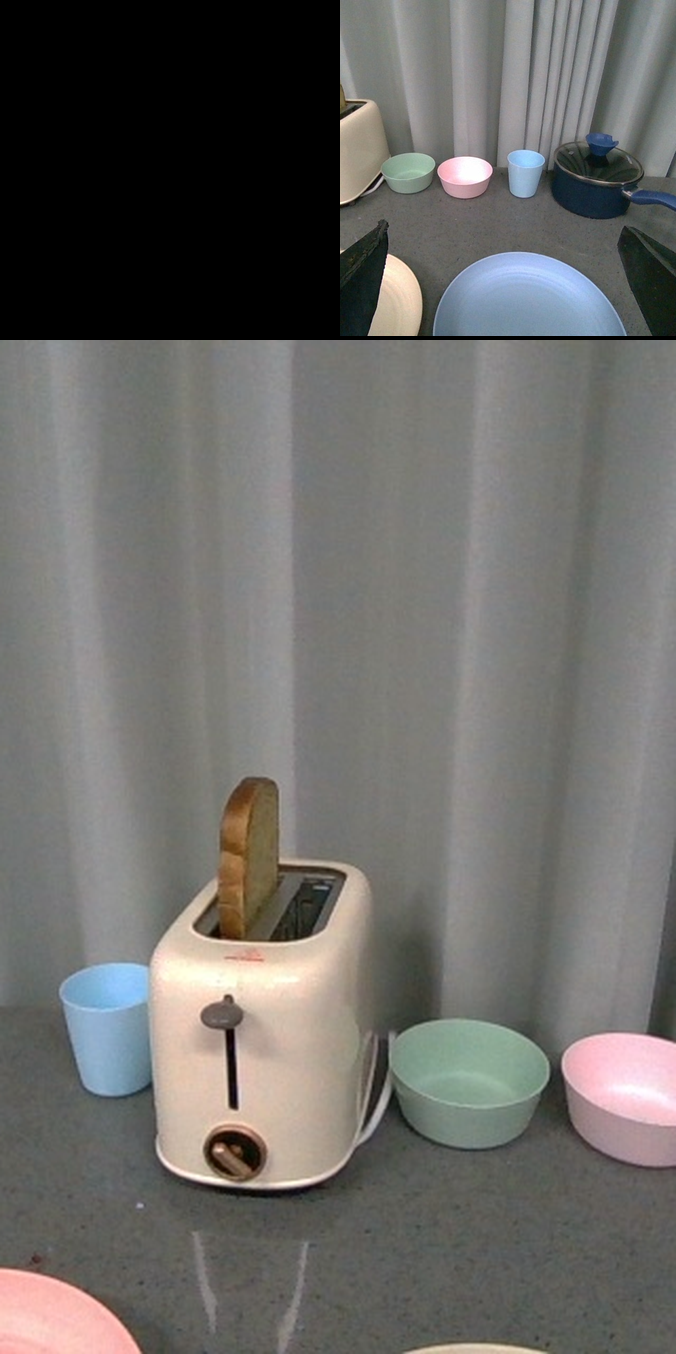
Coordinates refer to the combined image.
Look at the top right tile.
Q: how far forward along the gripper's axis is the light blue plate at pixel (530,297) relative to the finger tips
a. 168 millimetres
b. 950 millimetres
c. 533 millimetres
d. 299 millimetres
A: a. 168 millimetres
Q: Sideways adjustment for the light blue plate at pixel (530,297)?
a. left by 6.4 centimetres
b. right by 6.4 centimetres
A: b. right by 6.4 centimetres
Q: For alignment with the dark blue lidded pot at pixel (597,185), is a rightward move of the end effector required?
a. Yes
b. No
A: a. Yes
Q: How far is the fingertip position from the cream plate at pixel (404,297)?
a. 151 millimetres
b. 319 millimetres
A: b. 319 millimetres
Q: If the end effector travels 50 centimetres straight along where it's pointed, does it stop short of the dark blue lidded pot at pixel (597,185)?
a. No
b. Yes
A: a. No
